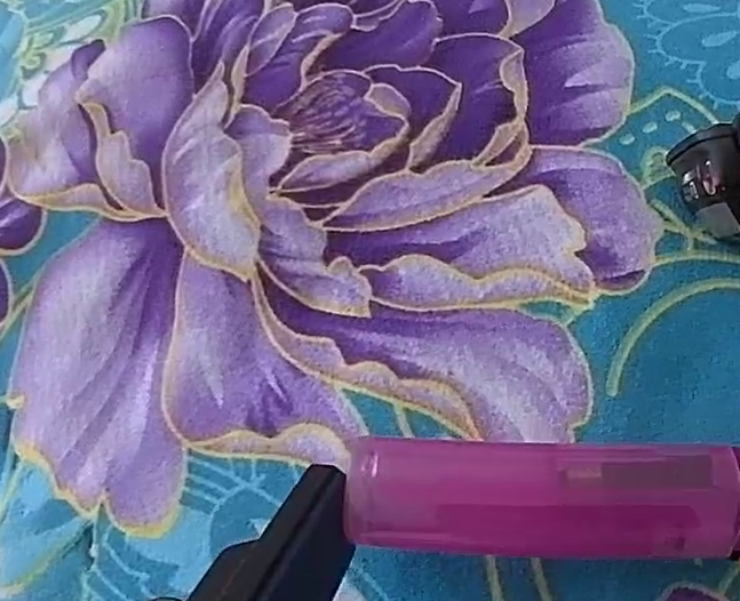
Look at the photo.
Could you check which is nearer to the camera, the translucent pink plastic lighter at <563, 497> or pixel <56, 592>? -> Of the translucent pink plastic lighter at <563, 497> and pixel <56, 592>, the lower depth value goes to the translucent pink plastic lighter at <563, 497>.
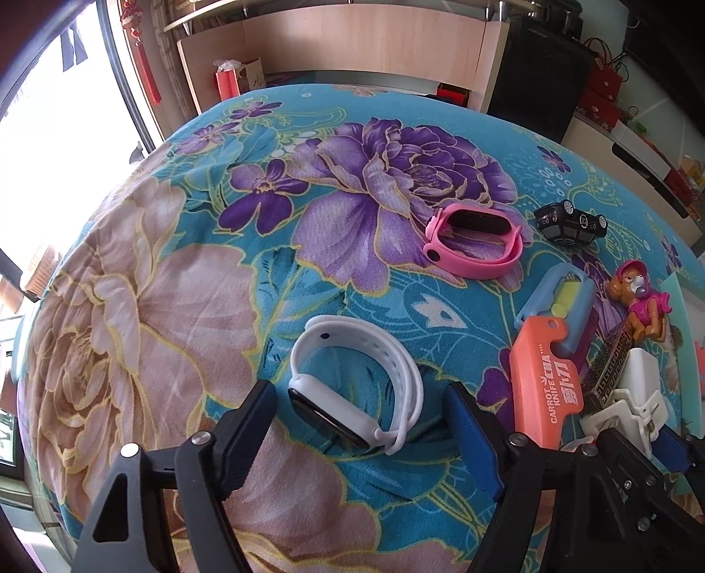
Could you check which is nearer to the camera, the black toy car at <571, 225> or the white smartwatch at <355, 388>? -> Of the black toy car at <571, 225> and the white smartwatch at <355, 388>, the lower depth value goes to the white smartwatch.
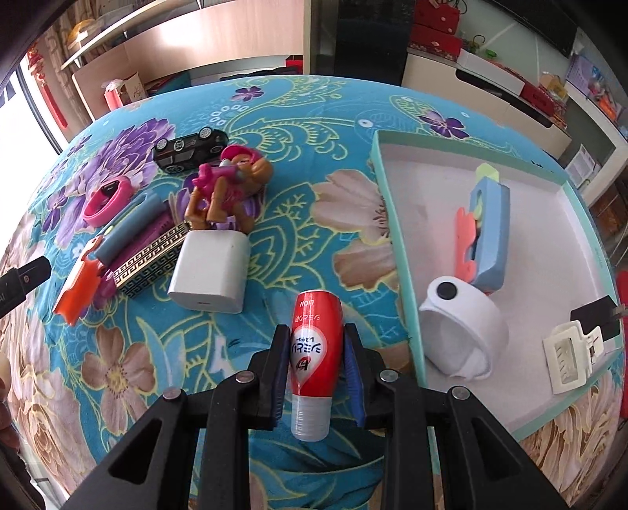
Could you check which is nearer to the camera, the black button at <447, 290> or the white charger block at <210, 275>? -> Of the black button at <447, 290> and the white charger block at <210, 275>, the lower depth value goes to the black button.
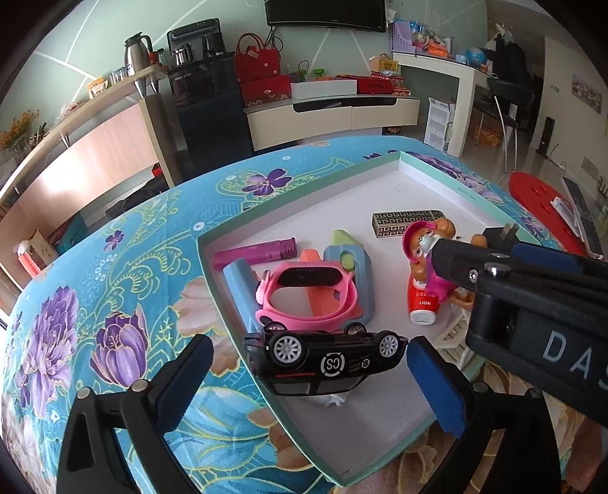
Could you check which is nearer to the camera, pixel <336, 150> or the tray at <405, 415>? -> Of pixel <336, 150> and the tray at <405, 415>, the lower depth value goes to the tray at <405, 415>.
